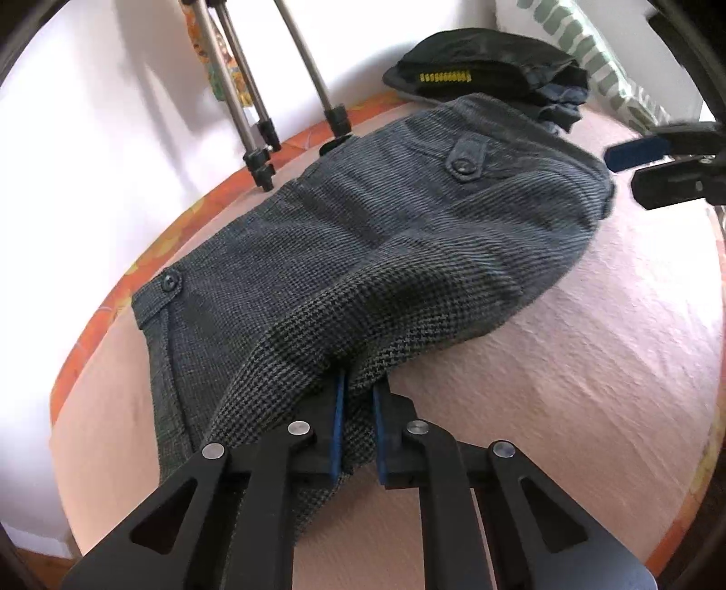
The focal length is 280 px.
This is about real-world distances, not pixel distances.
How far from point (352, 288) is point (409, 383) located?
0.200ft

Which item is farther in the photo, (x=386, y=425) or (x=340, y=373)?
(x=340, y=373)

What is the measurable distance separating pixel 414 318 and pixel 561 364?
0.094 meters

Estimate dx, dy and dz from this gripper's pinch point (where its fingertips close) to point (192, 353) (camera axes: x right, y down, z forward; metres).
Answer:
(-0.102, 0.000, 0.018)

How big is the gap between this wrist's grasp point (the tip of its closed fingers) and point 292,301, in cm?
5.3

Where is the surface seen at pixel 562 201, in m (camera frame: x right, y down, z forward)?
(0.117, -0.055, 0.121)

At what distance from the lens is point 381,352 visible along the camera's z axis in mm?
101

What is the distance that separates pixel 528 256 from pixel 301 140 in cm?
30.1

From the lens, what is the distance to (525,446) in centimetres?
10.1

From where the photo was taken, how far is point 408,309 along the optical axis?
3.88 inches

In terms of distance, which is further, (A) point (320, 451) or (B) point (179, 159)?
(B) point (179, 159)

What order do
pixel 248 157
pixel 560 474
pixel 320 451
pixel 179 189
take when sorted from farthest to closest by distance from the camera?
pixel 179 189 → pixel 248 157 → pixel 560 474 → pixel 320 451

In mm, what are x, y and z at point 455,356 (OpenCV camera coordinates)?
(49, 29, 132)

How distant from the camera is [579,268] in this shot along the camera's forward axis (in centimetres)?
14.0

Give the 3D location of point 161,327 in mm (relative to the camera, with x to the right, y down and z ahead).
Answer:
(-138, 21, 159)

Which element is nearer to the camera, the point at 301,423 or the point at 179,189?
the point at 301,423

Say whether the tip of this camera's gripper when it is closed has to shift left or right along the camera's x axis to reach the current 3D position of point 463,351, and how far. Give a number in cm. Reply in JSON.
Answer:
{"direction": "right", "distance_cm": 5.4}

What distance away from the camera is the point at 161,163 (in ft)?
0.744

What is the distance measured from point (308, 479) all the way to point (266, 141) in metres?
0.340

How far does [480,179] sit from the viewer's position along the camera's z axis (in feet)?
0.542

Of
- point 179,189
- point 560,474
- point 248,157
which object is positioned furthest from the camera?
point 179,189

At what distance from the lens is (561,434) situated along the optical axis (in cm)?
9.9

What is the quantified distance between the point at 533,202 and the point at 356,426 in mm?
143

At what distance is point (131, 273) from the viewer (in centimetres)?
25.3

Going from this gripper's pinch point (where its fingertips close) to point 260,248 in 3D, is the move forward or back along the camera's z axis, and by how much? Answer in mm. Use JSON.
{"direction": "forward", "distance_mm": 47}

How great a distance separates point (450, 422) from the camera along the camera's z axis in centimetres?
11.6
